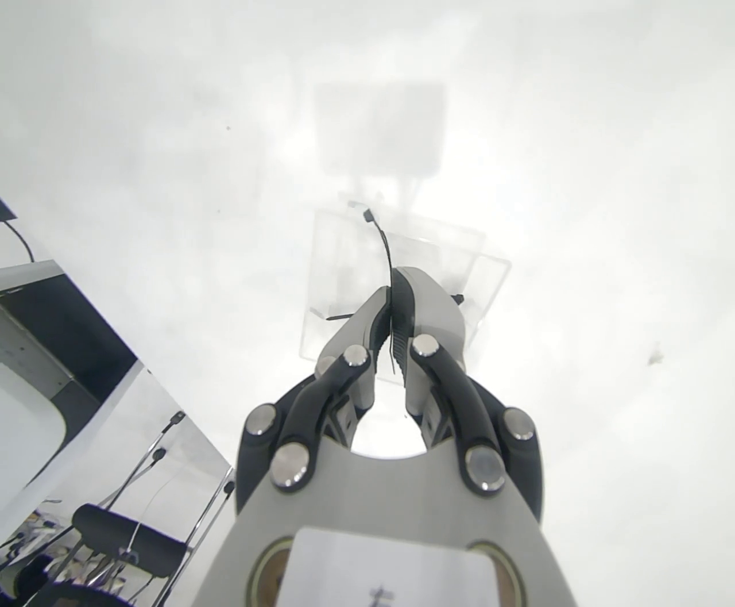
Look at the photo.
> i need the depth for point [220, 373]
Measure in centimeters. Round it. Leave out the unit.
23
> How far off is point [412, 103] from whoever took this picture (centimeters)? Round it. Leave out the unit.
13
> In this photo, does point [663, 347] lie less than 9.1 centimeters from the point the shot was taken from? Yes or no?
no
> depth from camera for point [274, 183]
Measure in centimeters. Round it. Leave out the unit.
15
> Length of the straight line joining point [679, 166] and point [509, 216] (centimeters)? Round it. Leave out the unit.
8
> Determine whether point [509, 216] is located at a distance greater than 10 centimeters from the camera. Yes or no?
yes
